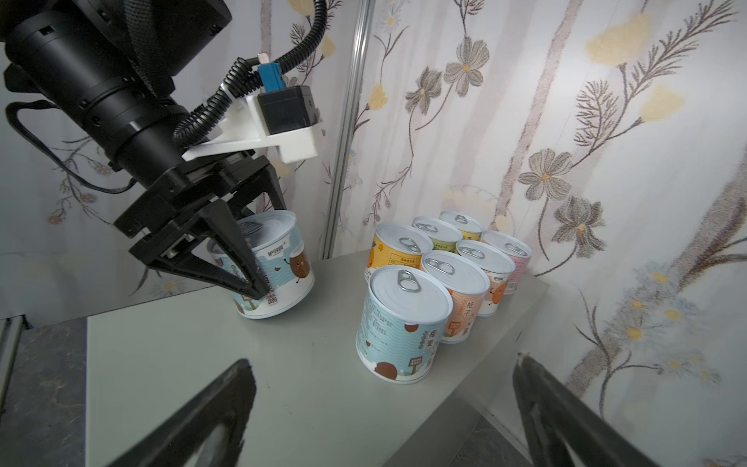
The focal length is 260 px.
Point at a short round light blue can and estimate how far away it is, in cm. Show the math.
Position in the image: (289, 267)
Endpoints: (253, 216), (280, 313)
Size in the image = sqrt((280 - 253)^2 + (313 - 216)^2) = 101 px
Real size: about 8.9 cm
Depth = focal length * real size / size in the image = 260 * 8.9 / 101 = 22.9 cm
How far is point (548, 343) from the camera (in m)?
0.546
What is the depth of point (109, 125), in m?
0.175
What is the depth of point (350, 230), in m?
0.961
